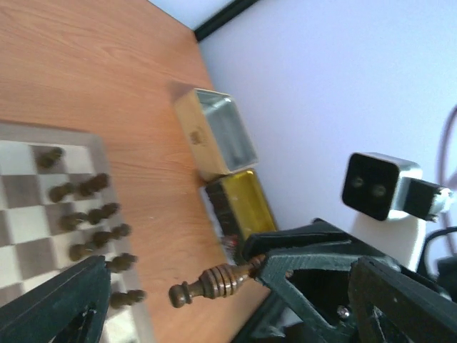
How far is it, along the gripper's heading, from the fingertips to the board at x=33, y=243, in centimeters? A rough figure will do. 12 centimeters.
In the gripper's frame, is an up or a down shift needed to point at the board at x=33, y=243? Down.
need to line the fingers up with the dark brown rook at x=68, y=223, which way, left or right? Left.
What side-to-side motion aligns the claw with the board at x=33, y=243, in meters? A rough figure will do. 0.17 meters to the left.
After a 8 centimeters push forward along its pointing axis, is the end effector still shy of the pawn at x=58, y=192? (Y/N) Y.
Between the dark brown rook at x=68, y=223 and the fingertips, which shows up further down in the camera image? The fingertips.
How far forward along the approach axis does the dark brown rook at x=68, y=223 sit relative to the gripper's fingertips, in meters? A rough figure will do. 0.14 meters.
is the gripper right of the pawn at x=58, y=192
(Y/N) Y.
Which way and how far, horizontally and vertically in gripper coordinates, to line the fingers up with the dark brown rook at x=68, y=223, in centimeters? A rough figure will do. 15 centimeters to the left, 8 centimeters down.
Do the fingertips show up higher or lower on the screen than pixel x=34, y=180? Lower.
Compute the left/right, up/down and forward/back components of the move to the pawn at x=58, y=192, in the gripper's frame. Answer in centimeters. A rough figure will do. 16 centimeters to the left, 6 centimeters down, 16 centimeters forward.
